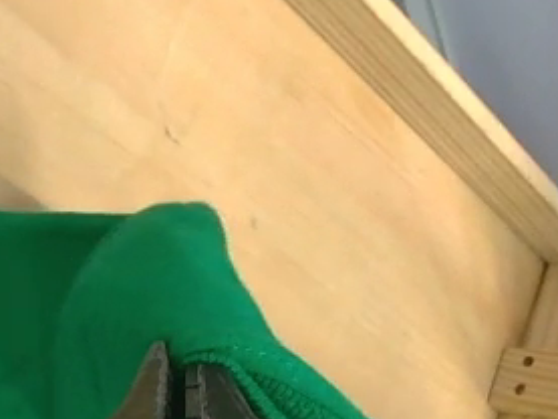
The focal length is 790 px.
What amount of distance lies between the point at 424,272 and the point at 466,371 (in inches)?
3.19

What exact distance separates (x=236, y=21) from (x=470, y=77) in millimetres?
272

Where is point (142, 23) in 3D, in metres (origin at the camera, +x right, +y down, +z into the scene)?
(-0.072, -0.097, 0.416)

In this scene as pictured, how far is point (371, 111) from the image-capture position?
52.3 cm

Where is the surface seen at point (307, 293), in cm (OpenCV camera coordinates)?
(1.6, 5.0, 47.3)

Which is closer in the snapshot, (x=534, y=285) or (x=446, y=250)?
(x=446, y=250)

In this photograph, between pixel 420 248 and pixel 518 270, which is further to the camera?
pixel 518 270

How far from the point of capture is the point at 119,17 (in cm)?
40.8

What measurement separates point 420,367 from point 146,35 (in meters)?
0.280

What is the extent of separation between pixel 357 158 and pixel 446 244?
0.330 feet

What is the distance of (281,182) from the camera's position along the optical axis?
468mm

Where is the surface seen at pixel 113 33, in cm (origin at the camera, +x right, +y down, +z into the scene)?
(-8.5, -9.0, 40.5)

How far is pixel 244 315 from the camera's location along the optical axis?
6.19 inches

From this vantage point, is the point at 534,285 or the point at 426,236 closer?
the point at 426,236

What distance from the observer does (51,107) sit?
1.240 feet

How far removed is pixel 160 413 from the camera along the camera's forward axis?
104 millimetres

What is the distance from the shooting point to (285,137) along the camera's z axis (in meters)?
0.473

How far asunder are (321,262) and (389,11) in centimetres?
15.2

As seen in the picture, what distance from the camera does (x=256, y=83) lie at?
18.22 inches

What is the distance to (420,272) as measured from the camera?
1.770 ft

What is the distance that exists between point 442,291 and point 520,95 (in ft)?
0.602
